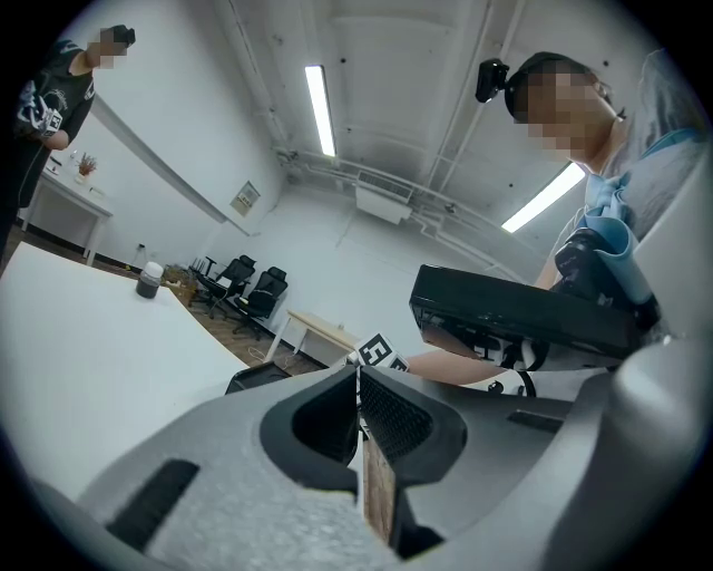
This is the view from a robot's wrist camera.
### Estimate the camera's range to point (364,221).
3.21 m

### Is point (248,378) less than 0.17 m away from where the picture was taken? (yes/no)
No

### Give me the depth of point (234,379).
0.24 m

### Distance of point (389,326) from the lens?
2.80 m

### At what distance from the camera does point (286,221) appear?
3.28 m

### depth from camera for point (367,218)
3.22 m

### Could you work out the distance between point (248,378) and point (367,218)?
3.34 m

